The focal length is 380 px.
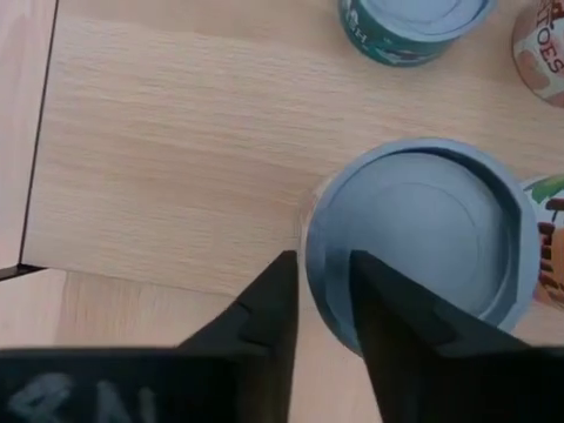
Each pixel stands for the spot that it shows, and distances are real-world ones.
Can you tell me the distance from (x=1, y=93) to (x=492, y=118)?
11.05 inches

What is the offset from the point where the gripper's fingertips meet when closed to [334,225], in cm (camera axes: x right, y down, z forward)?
(0.3, -1.5, 0.2)

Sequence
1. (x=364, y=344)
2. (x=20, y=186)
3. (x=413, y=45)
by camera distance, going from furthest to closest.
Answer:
1. (x=20, y=186)
2. (x=413, y=45)
3. (x=364, y=344)

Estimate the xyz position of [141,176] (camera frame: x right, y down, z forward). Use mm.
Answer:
(-68, -17, 188)

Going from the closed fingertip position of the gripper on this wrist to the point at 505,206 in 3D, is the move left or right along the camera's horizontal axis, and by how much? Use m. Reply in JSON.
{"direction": "right", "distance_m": 0.054}

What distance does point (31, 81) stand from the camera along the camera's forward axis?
0.764 feet

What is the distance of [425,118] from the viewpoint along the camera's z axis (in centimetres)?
18.9

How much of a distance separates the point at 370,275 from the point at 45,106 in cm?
18.1

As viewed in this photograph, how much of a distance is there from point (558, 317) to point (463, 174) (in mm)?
134

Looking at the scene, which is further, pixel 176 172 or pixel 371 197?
pixel 176 172

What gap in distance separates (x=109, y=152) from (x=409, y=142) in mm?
144

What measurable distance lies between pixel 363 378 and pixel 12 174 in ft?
0.81

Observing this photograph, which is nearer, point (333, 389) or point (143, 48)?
point (143, 48)

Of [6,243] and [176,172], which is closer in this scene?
[176,172]

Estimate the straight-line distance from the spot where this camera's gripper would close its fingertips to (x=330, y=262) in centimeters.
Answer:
0.5

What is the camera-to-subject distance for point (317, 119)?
7.41 inches

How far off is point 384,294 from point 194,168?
5.19 inches

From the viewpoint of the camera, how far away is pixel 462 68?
0.617ft

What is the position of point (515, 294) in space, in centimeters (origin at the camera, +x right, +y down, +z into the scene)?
(6.6, 2.3, 10.6)

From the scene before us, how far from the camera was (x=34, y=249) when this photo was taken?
18.8 cm

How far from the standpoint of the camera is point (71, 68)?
0.614 feet

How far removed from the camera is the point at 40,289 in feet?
0.77

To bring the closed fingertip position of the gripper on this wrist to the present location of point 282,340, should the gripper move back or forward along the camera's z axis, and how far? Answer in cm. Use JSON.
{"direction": "back", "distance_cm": 3.6}

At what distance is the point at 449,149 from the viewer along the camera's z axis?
4.23 inches

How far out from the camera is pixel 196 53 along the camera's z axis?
188 millimetres

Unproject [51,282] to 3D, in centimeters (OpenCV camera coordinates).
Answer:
(-14.1, 4.3, 23.3)

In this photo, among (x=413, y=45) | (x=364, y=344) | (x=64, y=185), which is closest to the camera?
(x=364, y=344)
